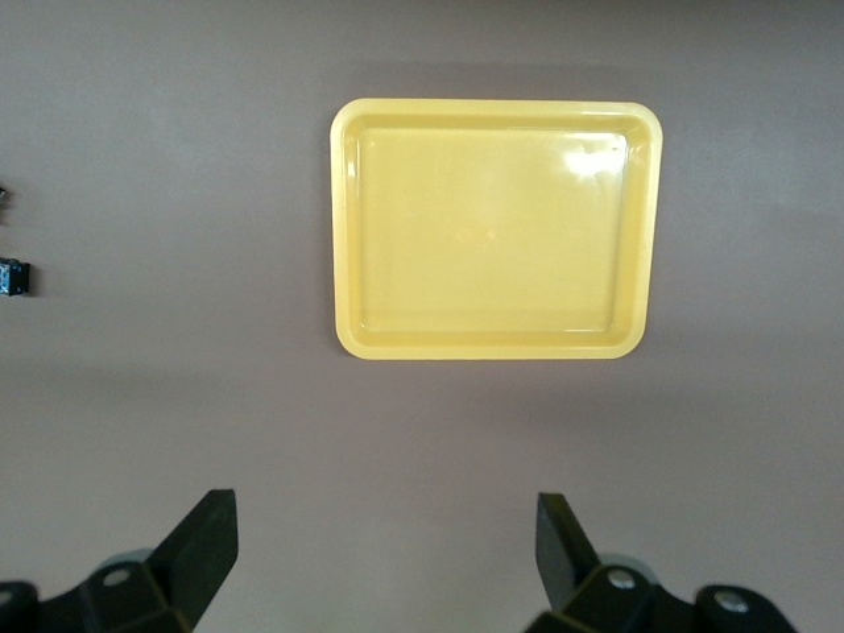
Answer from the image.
the yellow tray at pixel (x=493, y=220) offset from fingertips along pointing direction = 40.1 centimetres
the yellow tray at pixel (x=493, y=220) offset left or right of the fingertips = 8.8 centimetres to the right
